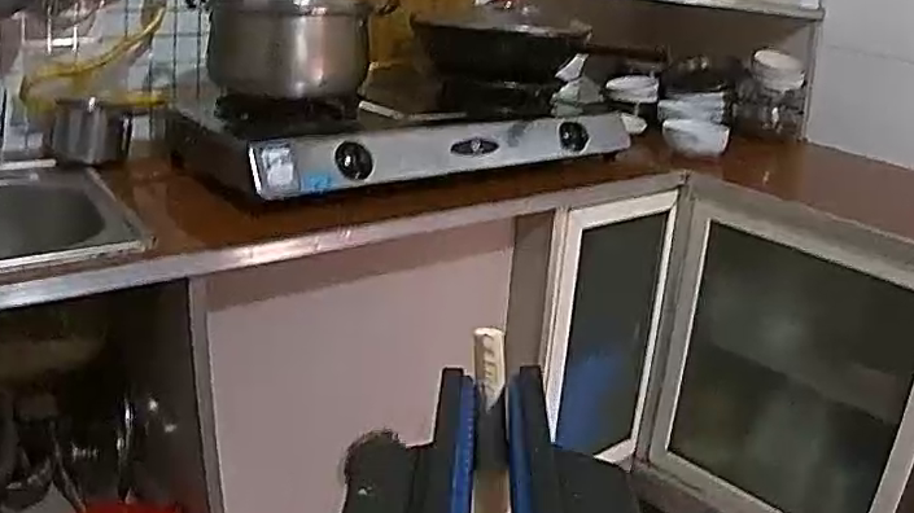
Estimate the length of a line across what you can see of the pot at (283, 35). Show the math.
Actual span ≈ 27.9 cm
Edge pixels: (205, 61), (387, 10)
Span in pixels = √((387 - 205)² + (61 - 10)²) = 189 px
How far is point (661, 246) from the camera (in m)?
1.450
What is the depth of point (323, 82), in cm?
111.7
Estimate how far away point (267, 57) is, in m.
1.081
